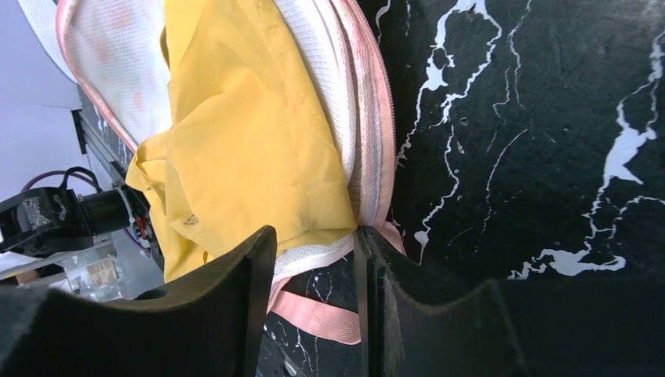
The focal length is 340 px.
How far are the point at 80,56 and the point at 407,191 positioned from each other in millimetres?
361

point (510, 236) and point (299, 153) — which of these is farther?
point (299, 153)

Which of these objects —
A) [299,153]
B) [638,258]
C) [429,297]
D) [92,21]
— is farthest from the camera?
[92,21]

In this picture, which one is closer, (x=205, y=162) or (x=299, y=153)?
(x=299, y=153)

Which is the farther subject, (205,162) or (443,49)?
(205,162)

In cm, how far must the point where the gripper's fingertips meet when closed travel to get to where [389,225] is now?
3.7

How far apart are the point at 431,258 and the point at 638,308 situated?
0.402 ft

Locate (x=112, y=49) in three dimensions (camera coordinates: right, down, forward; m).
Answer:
(-0.218, -0.141, 0.332)

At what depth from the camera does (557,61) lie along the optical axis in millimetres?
101

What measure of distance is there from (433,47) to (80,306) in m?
0.13

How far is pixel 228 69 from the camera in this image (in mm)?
180

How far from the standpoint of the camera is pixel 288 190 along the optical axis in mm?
168

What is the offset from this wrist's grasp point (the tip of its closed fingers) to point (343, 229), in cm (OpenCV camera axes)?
(1.3, -0.1, 0.0)

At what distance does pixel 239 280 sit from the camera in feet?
0.29

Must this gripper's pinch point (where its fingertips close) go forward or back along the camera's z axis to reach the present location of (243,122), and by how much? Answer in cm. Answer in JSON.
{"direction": "forward", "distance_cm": 3.3}

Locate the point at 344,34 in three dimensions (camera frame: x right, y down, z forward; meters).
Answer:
(0.004, -0.059, 0.128)

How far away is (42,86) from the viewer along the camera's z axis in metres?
0.62

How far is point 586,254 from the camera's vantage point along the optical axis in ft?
0.36

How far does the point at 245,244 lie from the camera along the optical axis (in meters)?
0.12

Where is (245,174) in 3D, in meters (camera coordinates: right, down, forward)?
(-0.049, -0.010, 0.189)

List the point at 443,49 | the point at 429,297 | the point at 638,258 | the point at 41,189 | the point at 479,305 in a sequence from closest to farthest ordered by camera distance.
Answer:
1. the point at 479,305
2. the point at 429,297
3. the point at 638,258
4. the point at 443,49
5. the point at 41,189

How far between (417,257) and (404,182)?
36 millimetres

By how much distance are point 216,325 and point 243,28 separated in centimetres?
13.8

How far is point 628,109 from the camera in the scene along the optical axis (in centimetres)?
9.3

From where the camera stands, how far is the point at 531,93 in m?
0.11

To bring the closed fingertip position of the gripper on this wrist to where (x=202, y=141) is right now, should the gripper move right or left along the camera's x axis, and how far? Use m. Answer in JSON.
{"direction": "left", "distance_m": 0.069}

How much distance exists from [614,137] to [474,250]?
61mm
